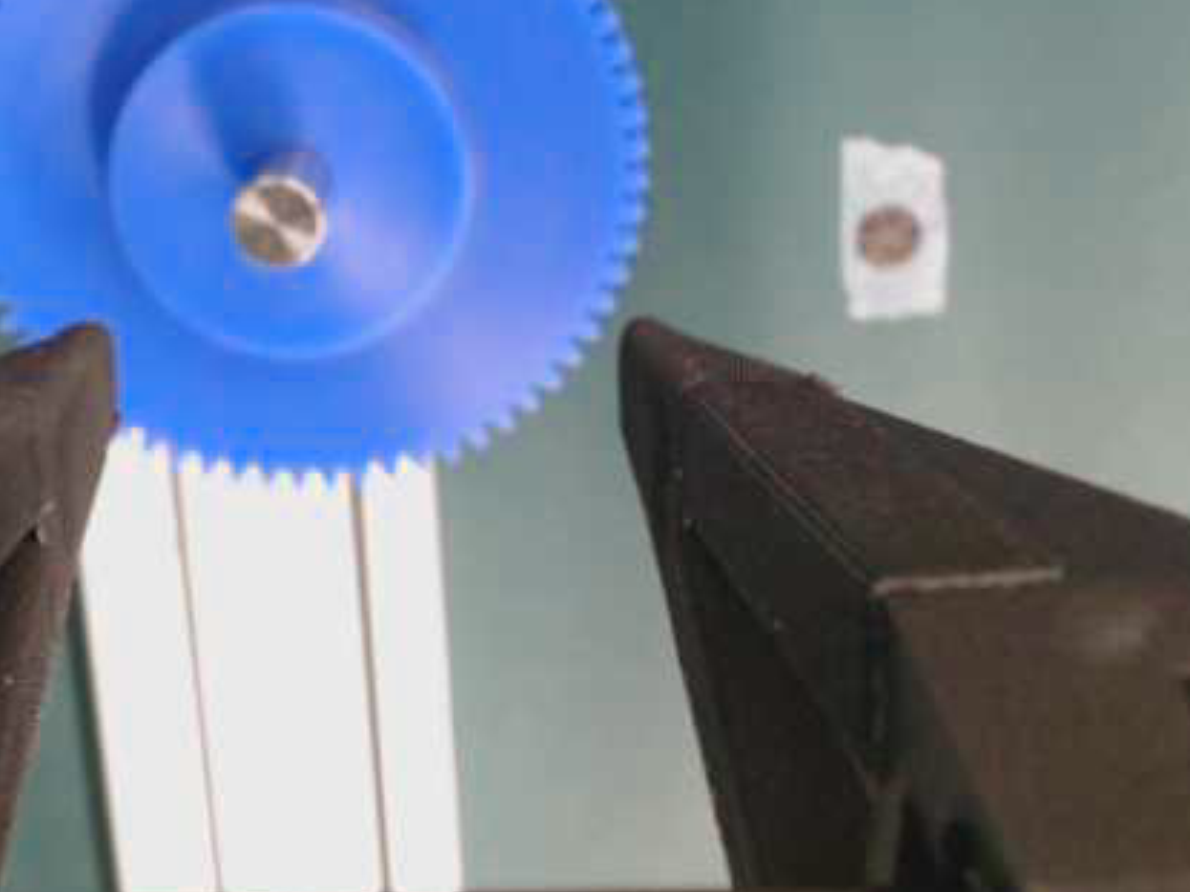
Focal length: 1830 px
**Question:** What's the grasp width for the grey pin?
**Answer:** 12 mm.

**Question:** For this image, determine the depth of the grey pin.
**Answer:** 241 mm.

